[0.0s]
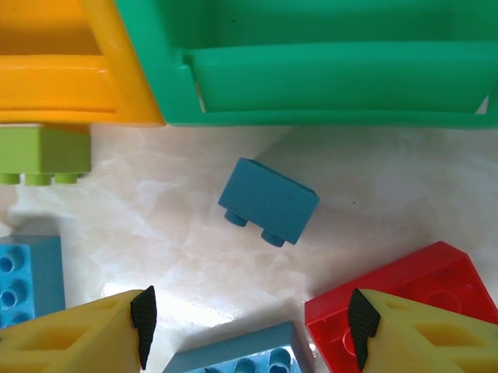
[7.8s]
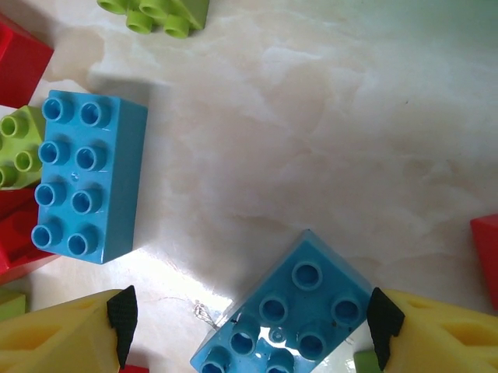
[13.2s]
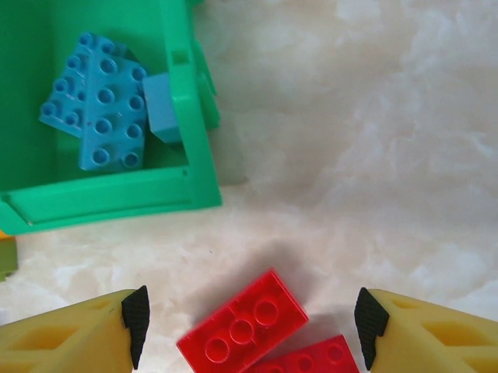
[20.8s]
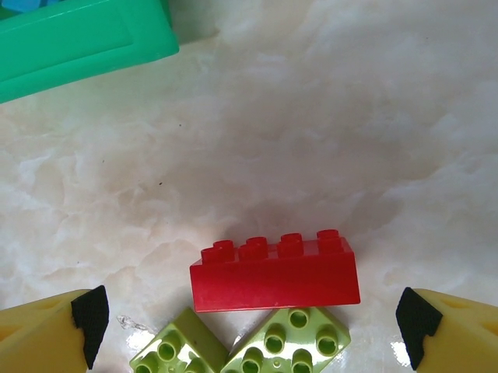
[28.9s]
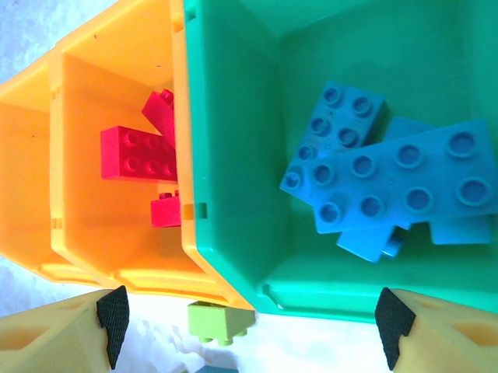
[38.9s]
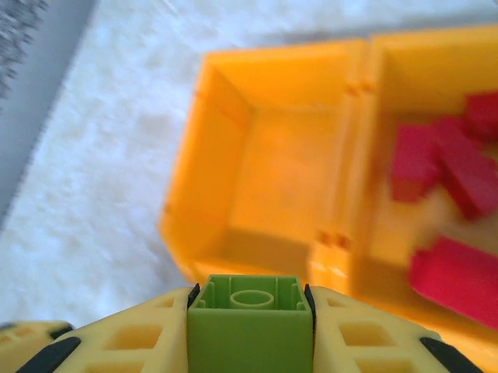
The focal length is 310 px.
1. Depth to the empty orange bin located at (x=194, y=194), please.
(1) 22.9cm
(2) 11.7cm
1
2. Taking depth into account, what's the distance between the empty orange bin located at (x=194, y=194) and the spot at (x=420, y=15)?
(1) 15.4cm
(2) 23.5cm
2
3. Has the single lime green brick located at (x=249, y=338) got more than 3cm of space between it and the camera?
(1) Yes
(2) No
1
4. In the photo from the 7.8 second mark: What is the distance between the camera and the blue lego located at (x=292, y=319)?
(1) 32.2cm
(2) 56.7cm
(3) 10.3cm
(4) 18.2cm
3
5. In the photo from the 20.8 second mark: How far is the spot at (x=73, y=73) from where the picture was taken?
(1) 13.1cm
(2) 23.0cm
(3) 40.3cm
1
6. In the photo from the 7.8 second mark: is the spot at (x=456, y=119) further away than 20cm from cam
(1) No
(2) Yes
1
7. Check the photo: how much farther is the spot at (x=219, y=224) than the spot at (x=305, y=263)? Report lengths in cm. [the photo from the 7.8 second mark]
2.6cm.
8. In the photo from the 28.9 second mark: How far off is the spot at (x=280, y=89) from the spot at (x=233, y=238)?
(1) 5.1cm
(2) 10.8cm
2
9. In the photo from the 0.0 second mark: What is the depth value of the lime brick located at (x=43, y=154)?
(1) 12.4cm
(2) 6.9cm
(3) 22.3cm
1
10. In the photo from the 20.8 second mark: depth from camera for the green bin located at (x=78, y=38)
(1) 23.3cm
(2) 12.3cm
2
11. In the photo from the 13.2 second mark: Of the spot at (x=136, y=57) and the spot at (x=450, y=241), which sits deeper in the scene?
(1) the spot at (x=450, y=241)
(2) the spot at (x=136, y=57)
2
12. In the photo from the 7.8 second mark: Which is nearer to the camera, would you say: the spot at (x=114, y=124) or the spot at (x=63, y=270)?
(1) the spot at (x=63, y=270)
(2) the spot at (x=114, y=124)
2
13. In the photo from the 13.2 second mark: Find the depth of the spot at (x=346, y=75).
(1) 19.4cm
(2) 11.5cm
1
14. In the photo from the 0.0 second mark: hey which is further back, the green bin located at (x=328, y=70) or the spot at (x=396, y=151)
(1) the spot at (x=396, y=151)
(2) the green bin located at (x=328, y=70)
1
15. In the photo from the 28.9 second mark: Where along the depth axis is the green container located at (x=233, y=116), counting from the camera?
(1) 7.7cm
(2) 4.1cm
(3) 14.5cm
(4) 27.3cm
3
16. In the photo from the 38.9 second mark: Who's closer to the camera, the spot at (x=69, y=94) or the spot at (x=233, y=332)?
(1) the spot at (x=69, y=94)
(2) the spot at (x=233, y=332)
2
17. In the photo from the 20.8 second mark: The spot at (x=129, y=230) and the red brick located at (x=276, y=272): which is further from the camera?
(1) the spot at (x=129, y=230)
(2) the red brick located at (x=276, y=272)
1
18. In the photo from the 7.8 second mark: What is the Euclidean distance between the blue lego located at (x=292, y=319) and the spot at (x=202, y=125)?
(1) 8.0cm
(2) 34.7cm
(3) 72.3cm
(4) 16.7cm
1
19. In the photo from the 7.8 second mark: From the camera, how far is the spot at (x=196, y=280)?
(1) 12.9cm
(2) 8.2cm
1
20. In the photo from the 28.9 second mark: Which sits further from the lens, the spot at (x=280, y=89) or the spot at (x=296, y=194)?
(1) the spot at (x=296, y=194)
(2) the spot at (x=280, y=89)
2
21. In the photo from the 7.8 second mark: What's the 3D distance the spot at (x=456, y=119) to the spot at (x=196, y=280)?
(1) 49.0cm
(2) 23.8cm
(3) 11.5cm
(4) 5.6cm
3
